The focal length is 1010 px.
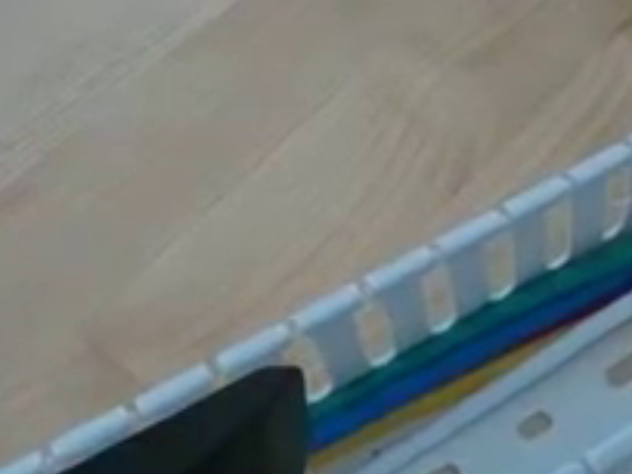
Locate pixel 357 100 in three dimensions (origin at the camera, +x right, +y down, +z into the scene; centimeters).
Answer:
(1.1, -3.4, 25.6)

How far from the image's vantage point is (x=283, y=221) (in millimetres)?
242

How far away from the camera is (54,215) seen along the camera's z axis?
0.254 m

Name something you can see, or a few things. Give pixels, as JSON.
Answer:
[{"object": "cables", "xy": [565, 280]}, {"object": "white slotted channel", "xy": [565, 435]}]

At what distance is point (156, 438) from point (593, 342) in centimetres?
14.1

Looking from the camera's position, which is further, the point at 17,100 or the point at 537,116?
the point at 17,100

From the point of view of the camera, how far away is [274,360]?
188 mm

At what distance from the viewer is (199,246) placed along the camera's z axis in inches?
9.54

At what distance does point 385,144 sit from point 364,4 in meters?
0.047

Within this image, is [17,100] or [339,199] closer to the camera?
[339,199]

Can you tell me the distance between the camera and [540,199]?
0.608ft

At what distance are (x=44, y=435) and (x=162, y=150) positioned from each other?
0.073 metres

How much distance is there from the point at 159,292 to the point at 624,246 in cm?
10.4

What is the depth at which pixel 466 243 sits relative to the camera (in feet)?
0.605

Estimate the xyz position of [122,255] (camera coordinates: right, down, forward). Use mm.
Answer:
(-42, 4, 245)

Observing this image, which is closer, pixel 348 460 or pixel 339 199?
pixel 348 460

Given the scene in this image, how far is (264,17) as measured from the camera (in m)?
0.276

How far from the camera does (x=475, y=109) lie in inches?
9.80
